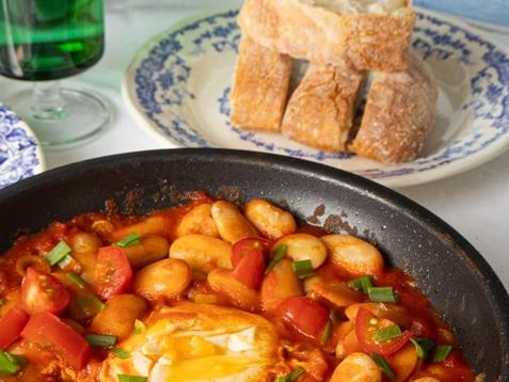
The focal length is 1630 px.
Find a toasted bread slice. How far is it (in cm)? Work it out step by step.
Position in the image: (328, 22)
Opposite edges: (244, 1), (409, 42)
Size in pixels = √((409 − 244)² + (42 − 1)²) = 170 px
True size ≈ 8.2 cm
Distance from the camera = focal length × true size / size in pixels = 1630 × 8.2 / 170 = 78.6 cm
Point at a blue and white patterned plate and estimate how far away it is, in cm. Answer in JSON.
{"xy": [449, 50], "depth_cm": 85.7}
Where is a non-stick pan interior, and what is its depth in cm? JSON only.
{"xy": [170, 187], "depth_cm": 69.8}
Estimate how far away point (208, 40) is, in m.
0.872
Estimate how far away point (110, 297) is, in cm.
66.6
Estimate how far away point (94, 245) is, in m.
0.683
